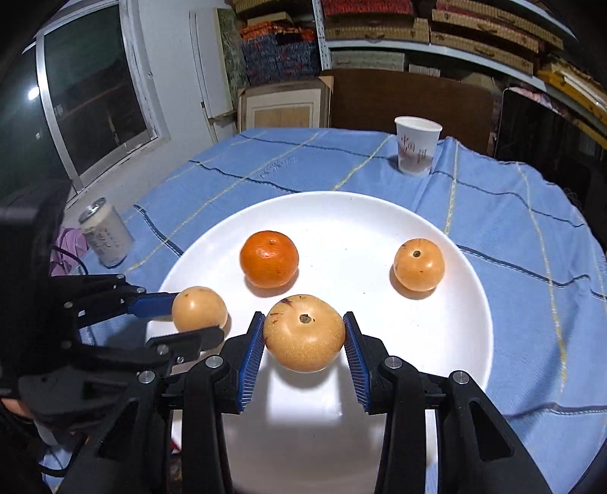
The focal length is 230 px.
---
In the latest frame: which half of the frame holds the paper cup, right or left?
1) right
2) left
1
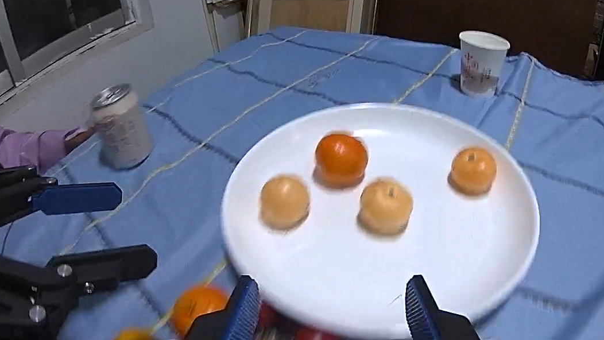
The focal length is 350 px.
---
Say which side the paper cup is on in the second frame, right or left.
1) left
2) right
2
